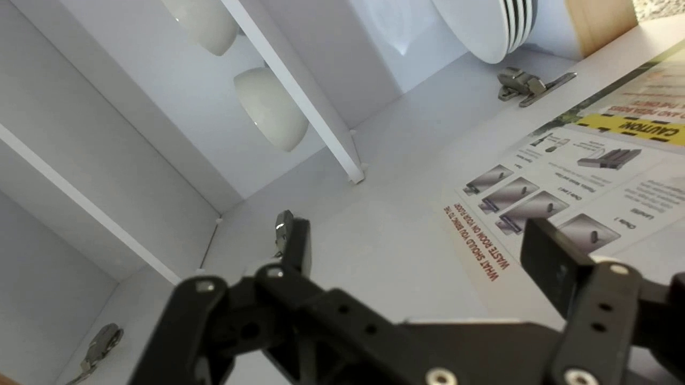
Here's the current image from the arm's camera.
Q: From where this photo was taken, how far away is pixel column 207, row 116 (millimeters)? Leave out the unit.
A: 713
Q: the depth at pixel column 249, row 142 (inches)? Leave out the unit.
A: 29.1
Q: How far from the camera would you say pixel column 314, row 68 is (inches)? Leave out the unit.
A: 27.3
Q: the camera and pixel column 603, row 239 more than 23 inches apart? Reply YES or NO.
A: NO
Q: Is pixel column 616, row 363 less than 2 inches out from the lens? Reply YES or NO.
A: NO
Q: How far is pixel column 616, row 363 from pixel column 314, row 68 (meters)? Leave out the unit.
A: 0.679
